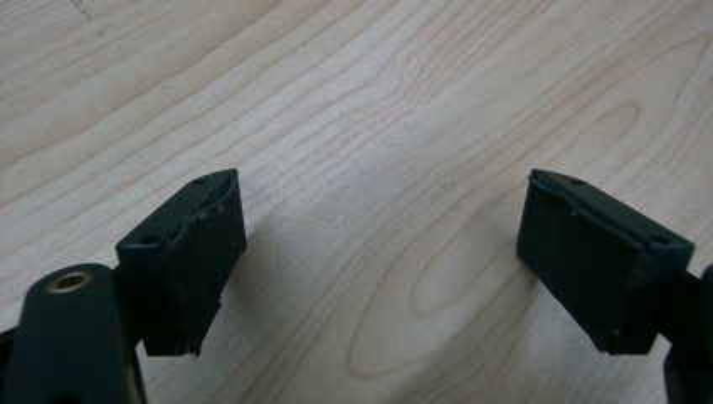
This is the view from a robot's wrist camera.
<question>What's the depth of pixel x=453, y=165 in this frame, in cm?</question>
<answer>11.2 cm.</answer>
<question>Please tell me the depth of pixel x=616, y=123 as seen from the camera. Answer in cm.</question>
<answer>11.9 cm.</answer>
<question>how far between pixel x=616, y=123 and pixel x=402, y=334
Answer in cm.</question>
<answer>9.8 cm.</answer>
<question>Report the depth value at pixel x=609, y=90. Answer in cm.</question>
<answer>12.5 cm.</answer>
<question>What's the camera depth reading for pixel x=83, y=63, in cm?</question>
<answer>12.9 cm.</answer>
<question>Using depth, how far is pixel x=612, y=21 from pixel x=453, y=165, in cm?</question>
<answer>9.4 cm.</answer>
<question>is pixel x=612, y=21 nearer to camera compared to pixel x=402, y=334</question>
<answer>Nope.</answer>
